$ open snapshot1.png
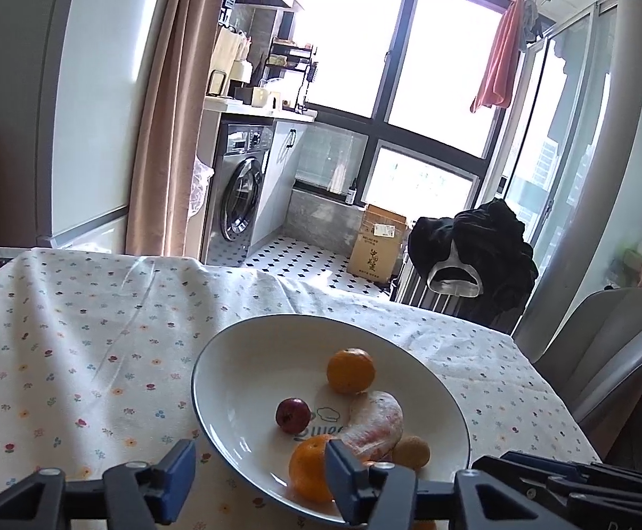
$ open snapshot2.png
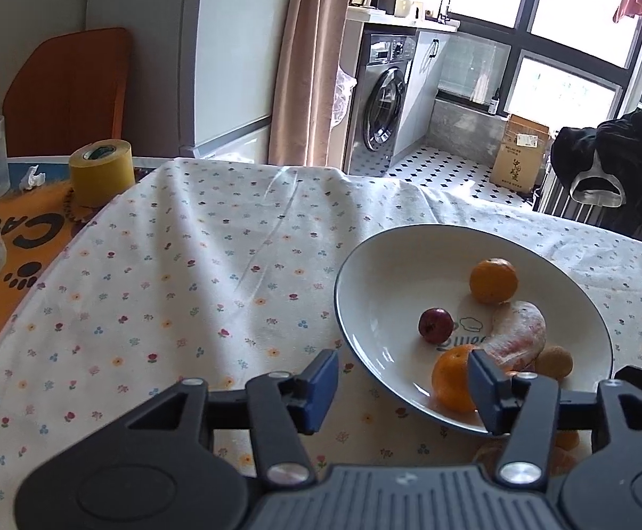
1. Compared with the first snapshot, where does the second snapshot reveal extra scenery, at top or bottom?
bottom
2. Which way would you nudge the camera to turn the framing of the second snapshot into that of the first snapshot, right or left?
right
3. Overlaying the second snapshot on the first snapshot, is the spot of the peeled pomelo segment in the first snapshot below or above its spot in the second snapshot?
below
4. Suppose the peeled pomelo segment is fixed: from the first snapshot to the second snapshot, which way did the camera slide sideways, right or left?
left
